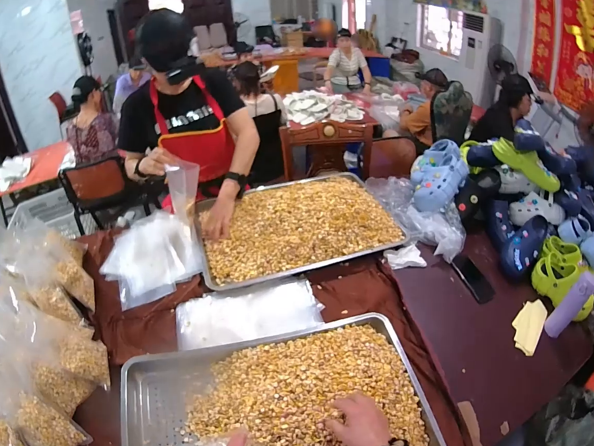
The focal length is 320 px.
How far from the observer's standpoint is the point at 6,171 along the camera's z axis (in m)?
1.949

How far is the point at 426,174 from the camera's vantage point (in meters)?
1.096

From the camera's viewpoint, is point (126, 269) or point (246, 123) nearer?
point (126, 269)

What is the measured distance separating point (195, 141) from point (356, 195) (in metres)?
0.514

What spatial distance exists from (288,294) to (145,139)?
0.632 metres

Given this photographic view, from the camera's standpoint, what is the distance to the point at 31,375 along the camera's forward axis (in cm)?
43.8

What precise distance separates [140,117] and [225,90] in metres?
0.282

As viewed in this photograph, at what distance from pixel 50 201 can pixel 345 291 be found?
7.928 feet

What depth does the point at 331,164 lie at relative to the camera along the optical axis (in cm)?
153.9

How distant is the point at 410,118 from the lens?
2366mm

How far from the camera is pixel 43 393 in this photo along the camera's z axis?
0.435 metres

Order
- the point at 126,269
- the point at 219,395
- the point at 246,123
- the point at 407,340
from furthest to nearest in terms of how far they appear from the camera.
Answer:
1. the point at 246,123
2. the point at 126,269
3. the point at 407,340
4. the point at 219,395

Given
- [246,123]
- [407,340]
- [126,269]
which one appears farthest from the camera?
[246,123]

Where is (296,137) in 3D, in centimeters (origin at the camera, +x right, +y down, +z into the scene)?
(0.3, -37.8, 137.6)

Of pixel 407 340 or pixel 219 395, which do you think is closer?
pixel 219 395

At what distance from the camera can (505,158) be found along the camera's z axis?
2.955ft

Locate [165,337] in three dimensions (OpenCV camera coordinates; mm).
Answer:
(-298, 264, 653)

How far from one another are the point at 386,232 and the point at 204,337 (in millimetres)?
583

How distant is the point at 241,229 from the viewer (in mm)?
888

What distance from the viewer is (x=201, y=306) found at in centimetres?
71.1

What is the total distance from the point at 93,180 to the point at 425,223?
1.846 meters

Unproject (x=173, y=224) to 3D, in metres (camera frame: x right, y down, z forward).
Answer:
(-0.383, 0.001, 0.940)
